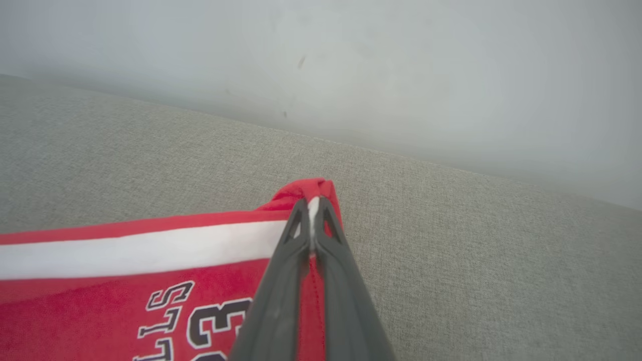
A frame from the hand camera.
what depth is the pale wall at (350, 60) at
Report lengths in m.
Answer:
Its depth is about 0.289 meters.
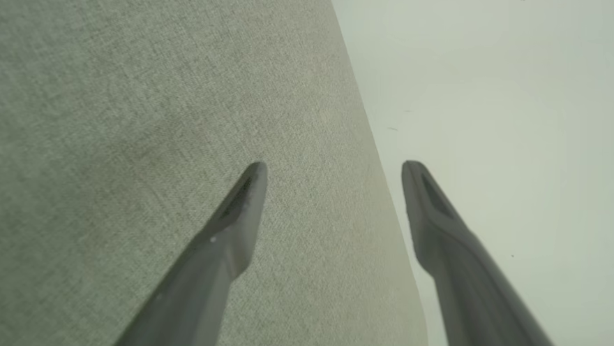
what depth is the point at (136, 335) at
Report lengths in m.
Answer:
Its depth is about 0.060 meters.
